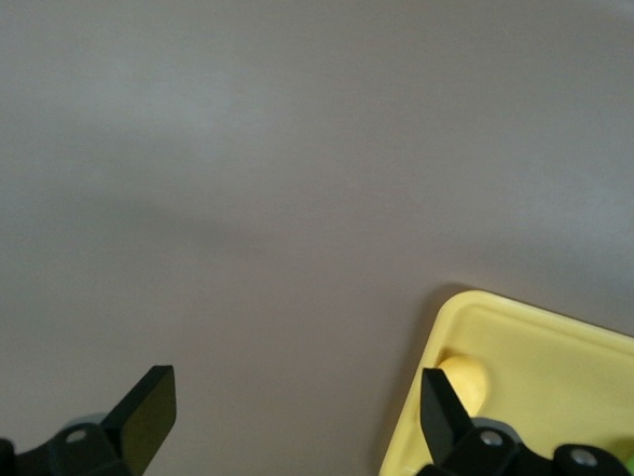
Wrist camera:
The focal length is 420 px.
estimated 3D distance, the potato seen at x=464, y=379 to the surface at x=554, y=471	14.6 in.
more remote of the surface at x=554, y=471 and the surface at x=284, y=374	The surface at x=284, y=374.
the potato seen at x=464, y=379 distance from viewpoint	17.4 in.
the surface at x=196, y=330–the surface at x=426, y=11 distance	16.9 in.
